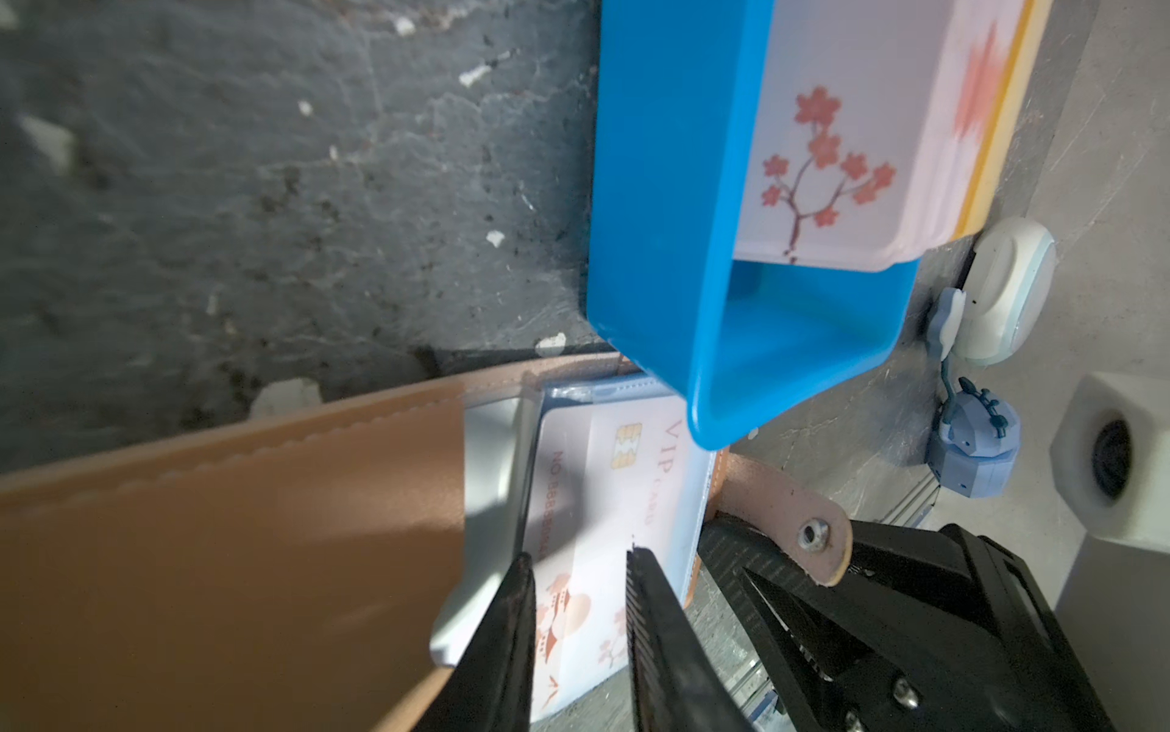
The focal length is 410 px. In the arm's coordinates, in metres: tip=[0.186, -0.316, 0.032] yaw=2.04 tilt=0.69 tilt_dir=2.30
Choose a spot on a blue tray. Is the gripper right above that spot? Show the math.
Blue tray: pixel (762, 352)
Where the gripper would land: (561, 558)
Error right in the picture ≈ 0.043 m
Error up in the picture ≈ 0.048 m
Picture right, in the arm's axes = (cos(yaw), sin(yaw)) = (cos(2.04), sin(2.04)) = (-0.452, 0.892)
Picture up, in the arm's axes = (-sin(yaw), cos(yaw)) = (-0.892, -0.452)
Move = error right * picture right + error up * picture up = 0.043 * (-0.452, 0.892) + 0.048 * (-0.892, -0.452) = (-0.062, 0.017) m
Target = tip + move = (0.186, -0.316) + (-0.062, 0.017) = (0.124, -0.299) m
Length of the move = sqrt((-0.062)^2 + 0.017^2) = 0.064 m
Lined up (within 0.02 m)? 0.064 >= 0.02, so no
